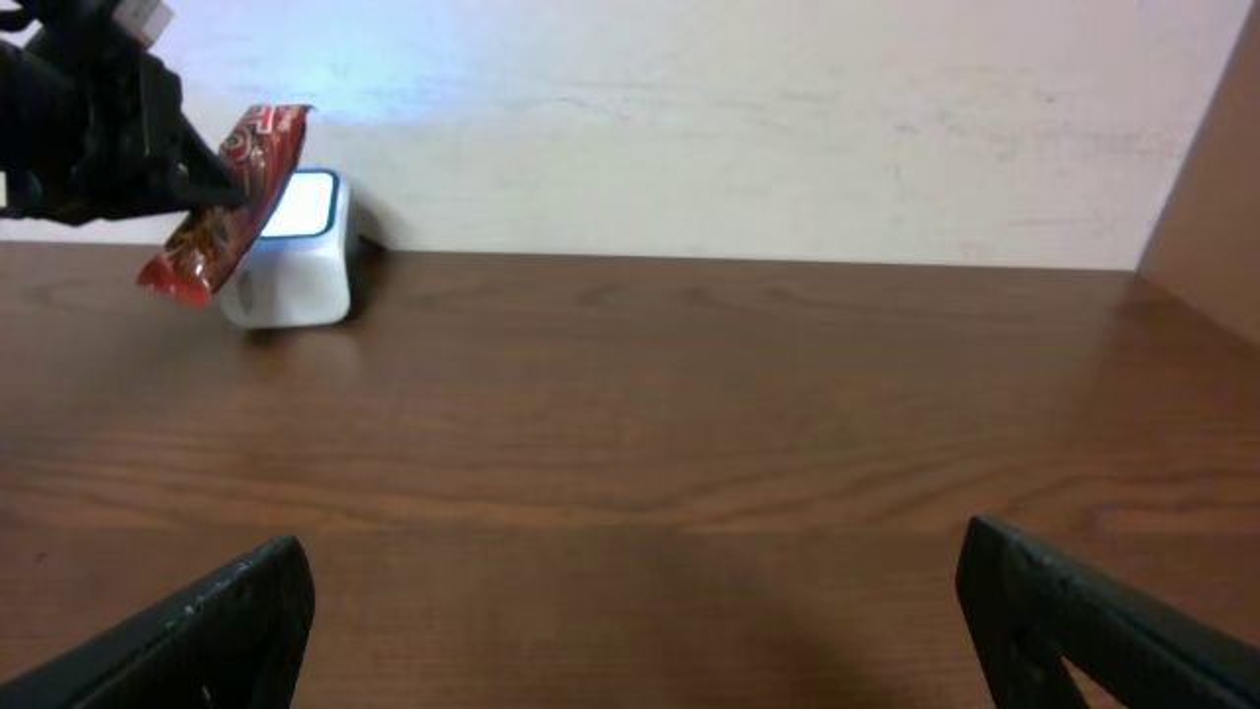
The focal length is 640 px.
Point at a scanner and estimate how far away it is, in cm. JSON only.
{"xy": [296, 276], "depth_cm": 45.5}
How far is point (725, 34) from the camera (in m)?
0.519
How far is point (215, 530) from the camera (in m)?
0.308
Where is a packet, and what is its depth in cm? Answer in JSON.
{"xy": [252, 193], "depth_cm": 40.7}
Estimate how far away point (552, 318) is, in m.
0.502
